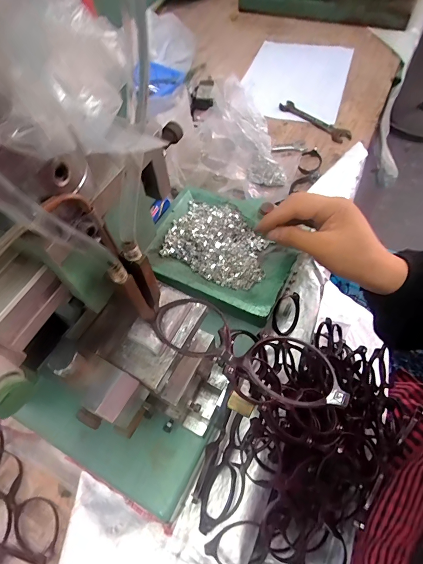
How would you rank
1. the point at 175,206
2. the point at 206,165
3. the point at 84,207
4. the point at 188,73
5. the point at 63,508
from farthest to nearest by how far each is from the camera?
1. the point at 188,73
2. the point at 206,165
3. the point at 175,206
4. the point at 63,508
5. the point at 84,207

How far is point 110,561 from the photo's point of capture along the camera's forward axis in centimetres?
32.6

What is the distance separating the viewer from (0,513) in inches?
14.69

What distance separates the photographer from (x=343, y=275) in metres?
0.35

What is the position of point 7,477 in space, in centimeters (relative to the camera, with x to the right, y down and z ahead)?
(-24.1, 23.0, 38.8)

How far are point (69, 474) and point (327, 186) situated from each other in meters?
0.56

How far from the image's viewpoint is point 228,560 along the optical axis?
330mm

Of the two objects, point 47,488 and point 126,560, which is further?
point 47,488

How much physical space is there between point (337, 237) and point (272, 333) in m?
0.17

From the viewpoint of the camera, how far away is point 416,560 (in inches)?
8.63

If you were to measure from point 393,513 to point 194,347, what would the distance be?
222 millimetres

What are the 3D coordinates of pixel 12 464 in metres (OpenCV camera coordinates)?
(-0.239, 0.219, 0.395)

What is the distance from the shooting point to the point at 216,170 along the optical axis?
61.4 cm

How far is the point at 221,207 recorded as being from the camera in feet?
1.67

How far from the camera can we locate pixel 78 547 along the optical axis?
33.6cm

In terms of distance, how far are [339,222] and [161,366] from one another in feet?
0.74

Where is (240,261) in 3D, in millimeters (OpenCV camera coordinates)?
(39, -28, 439)

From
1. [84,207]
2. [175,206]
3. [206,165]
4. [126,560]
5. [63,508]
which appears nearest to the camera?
[84,207]

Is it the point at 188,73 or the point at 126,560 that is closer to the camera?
the point at 126,560

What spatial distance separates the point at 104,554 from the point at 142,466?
0.311ft

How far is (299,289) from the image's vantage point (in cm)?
49.4
